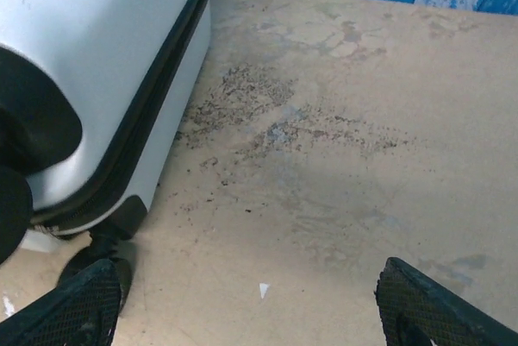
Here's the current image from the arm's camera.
Direction check: does moving the luggage at x=78, y=42 to the small white scrap at x=263, y=289 mean going left or right in the image? -> Right
do the fingertips undershoot the luggage at x=78, y=42 when the gripper goes 9 in forward? Write 1 for yes and 0 for no. -> 0
Direction in the image for moving the luggage at x=78, y=42 to the small white scrap at x=263, y=289? Answer up or down. -> Down
Which way, closer to the camera or farther from it, must the luggage at x=78, y=42 be carried to arrive at the small white scrap at x=263, y=289? -> Farther
